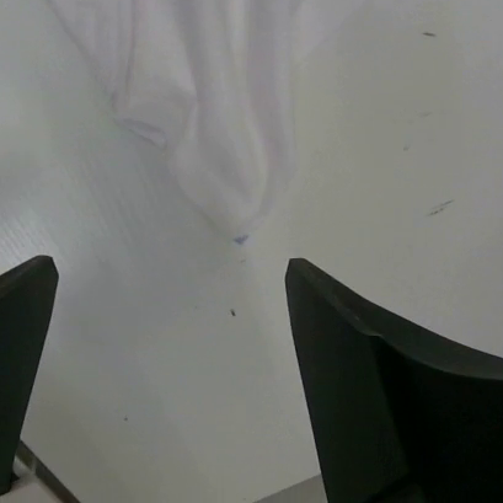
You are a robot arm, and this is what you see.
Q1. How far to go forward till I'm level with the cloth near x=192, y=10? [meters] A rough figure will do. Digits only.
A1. 0.14

